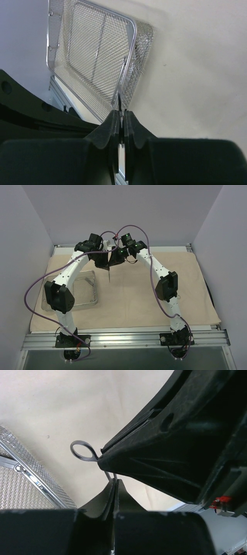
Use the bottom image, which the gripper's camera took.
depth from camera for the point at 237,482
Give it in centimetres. 7.3 centimetres.
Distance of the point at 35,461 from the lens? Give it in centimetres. 28.3 centimetres.
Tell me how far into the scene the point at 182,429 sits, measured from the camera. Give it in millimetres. 63 millimetres.
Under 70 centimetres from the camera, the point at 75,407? Yep.
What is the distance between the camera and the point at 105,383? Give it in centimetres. 27.9 centimetres.
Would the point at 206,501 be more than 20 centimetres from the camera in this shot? Nope.
